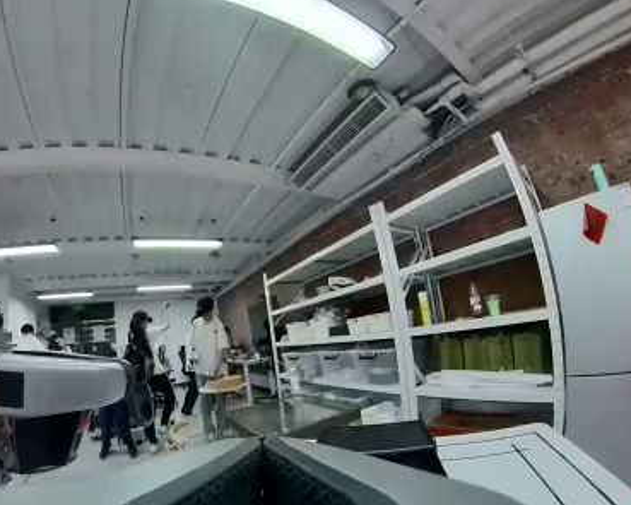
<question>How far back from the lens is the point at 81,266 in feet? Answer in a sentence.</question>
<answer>The point at 81,266 sits 11.9 ft from the camera.</answer>
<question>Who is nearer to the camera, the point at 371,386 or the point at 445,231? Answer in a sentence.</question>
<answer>Between the point at 371,386 and the point at 445,231, the one closer to the camera is the point at 371,386.</answer>
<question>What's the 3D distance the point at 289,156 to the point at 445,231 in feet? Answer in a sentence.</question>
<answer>The straight-line distance between the point at 289,156 and the point at 445,231 is 5.5 ft.</answer>
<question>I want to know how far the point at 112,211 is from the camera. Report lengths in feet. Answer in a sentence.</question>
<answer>Along the camera's viewing axis, the point at 112,211 is 8.7 ft out.</answer>
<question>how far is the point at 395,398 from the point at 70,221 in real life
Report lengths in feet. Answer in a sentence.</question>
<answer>Measured in 3D, the distance from the point at 70,221 to the point at 395,398 is 13.9 ft.</answer>
